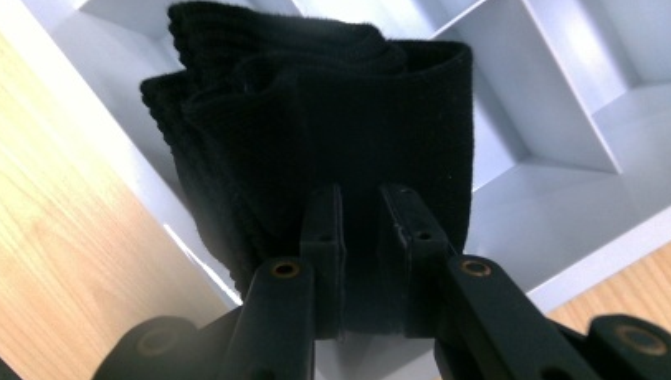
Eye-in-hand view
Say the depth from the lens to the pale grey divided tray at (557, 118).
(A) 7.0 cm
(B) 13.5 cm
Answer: (B) 13.5 cm
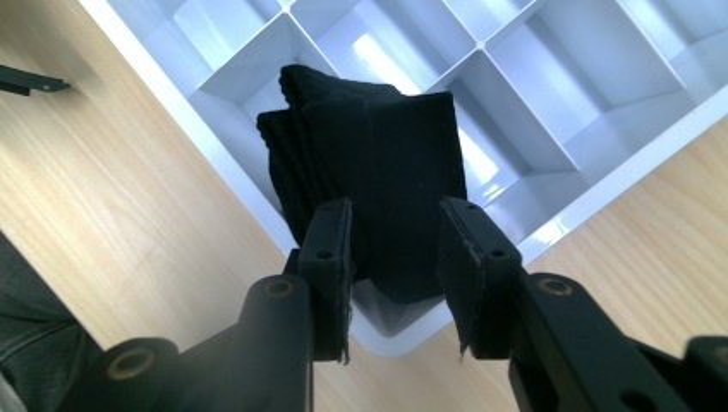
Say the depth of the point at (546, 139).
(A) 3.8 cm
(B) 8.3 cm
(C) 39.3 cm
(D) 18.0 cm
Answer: (D) 18.0 cm
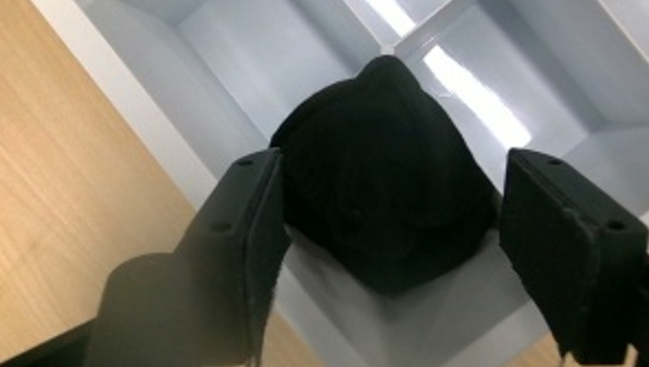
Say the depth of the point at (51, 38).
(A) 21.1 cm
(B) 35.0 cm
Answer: (A) 21.1 cm
